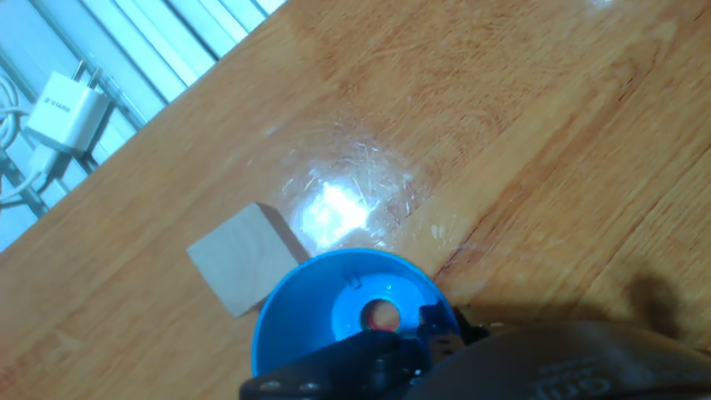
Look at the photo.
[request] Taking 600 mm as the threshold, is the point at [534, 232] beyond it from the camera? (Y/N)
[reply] N
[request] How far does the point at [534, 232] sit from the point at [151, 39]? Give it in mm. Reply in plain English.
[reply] 293 mm
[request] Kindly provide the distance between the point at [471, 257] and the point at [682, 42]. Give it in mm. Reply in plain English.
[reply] I get 197 mm.
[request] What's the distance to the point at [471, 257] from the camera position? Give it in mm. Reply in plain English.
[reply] About 324 mm.
